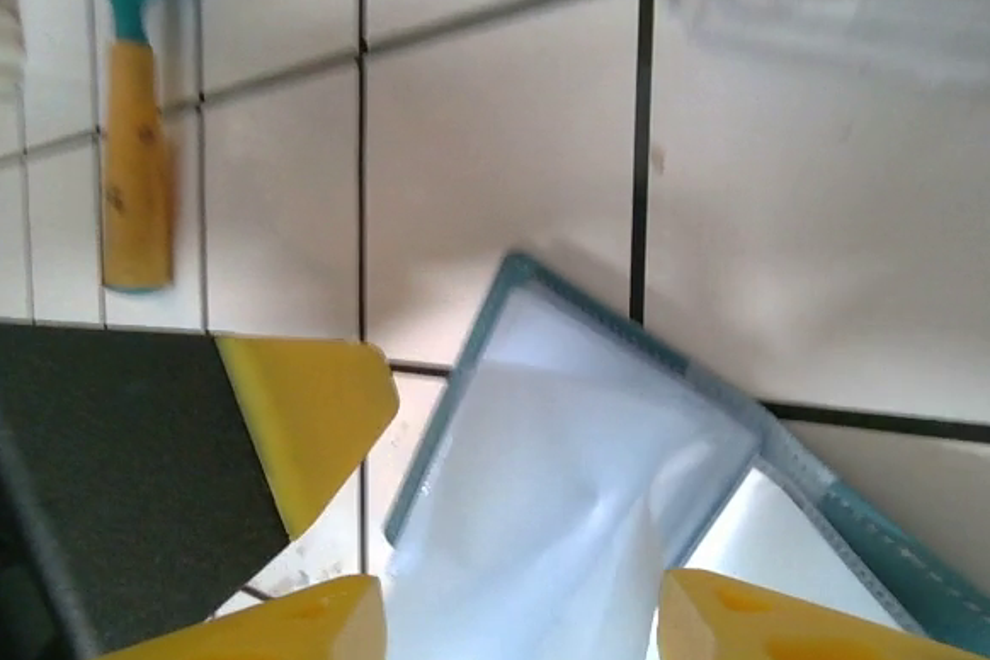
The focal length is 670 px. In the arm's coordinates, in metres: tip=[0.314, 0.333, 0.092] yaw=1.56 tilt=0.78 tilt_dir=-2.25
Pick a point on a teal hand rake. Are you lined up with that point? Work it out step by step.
Teal hand rake: pixel (133, 165)
Spot straight below the gripper: (707, 511)
Error right in the image ≈ -0.231 m
Error up in the image ≈ 0.114 m
Image right, in the arm's axes = (cos(yaw), sin(yaw)) = (cos(1.56), sin(1.56)) = (0.011, 1.000)
Image up, in the arm's axes = (-sin(yaw), cos(yaw)) = (-1.000, 0.011)
Move = error right × image right + error up × image up = -0.231 × (0.011, 1.000) + 0.114 × (-1.000, 0.011) = (-0.117, -0.230) m
Target = tip + move = (0.314, 0.333) + (-0.117, -0.230) = (0.197, 0.103) m
Distance to move = √((-0.117)² + (-0.230)²) = 0.258 m
Lined up (within 0.02 m)? 0.258 ≥ 0.02, so no
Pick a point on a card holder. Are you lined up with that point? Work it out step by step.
Card holder: pixel (575, 489)
Spot straight below the gripper: (707, 511)
Error right in the image ≈ -0.032 m
Error up in the image ≈ 0.002 m
Image right, in the arm's axes = (cos(yaw), sin(yaw)) = (cos(1.56), sin(1.56)) = (0.011, 1.000)
Image up, in the arm's axes = (-sin(yaw), cos(yaw)) = (-1.000, 0.011)
Move = error right × image right + error up × image up = -0.032 × (0.011, 1.000) + 0.002 × (-1.000, 0.011) = (-0.002, -0.032) m
Target = tip + move = (0.314, 0.333) + (-0.002, -0.032) = (0.312, 0.301) m
Distance to move = √((-0.002)² + (-0.032)²) = 0.032 m
Lined up (within 0.02 m)? 0.032 ≥ 0.02, so no
